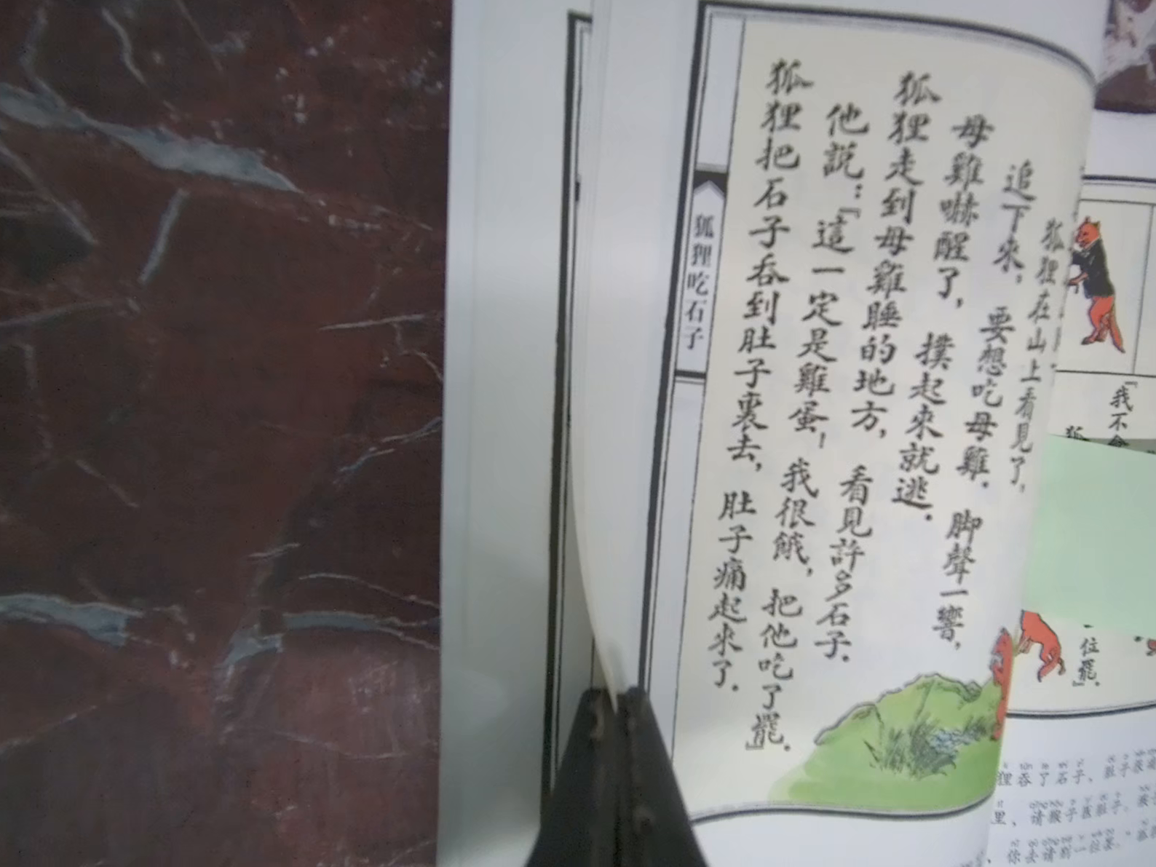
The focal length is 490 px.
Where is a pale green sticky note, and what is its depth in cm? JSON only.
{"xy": [1144, 520], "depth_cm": 13.2}
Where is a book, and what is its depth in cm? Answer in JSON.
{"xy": [877, 397], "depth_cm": 9.9}
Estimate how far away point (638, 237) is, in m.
0.096
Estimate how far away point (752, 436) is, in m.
0.100
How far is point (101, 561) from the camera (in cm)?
11.4
